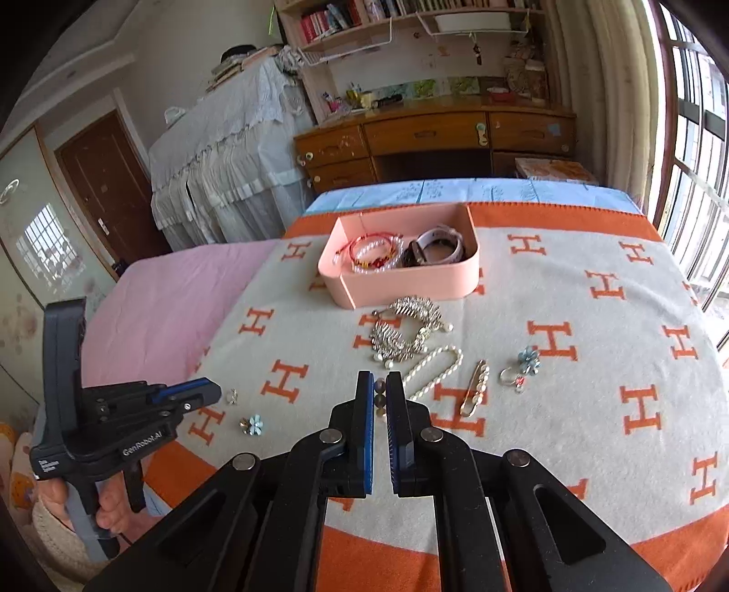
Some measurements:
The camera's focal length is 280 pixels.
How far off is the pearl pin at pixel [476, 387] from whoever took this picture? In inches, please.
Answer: 8.3 inches
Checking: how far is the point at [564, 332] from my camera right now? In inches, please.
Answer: 8.7 inches
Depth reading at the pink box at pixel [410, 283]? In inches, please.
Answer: 10.9 inches
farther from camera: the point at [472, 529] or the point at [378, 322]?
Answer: the point at [378, 322]
